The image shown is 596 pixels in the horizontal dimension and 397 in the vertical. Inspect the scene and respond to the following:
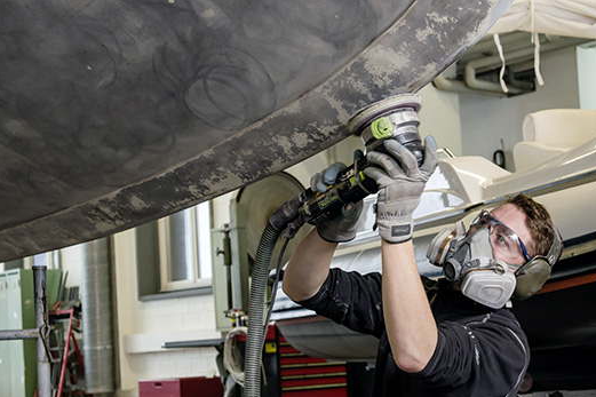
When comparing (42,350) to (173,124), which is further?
(42,350)

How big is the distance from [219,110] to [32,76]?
0.24 metres

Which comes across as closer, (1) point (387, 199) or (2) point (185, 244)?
(1) point (387, 199)

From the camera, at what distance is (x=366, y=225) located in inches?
188

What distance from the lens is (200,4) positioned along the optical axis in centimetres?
108

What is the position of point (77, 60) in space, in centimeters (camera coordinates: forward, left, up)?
(115, 27, 17)

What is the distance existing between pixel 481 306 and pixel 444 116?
728cm

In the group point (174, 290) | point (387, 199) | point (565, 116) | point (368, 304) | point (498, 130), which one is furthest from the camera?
point (174, 290)

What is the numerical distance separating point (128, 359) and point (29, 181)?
10166mm

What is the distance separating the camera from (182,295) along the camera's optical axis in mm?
10621

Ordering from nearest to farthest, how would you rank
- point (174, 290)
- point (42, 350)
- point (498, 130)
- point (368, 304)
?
point (368, 304), point (42, 350), point (498, 130), point (174, 290)

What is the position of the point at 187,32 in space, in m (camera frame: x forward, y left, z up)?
(1.11, 0.13, 0.20)

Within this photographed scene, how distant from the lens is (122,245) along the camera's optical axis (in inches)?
444

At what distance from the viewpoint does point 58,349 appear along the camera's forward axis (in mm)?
11590

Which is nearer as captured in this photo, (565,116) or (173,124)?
(173,124)

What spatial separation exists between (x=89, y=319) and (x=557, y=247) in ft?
32.2

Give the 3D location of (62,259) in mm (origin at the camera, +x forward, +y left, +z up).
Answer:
(12337, 3128, -811)

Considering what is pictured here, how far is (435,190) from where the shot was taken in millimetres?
4288

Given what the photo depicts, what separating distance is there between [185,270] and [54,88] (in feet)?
33.0

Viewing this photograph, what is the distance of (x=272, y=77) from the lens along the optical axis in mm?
1166

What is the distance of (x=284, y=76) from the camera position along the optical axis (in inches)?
46.0

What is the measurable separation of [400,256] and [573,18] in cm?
484

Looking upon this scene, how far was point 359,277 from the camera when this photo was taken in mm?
1868
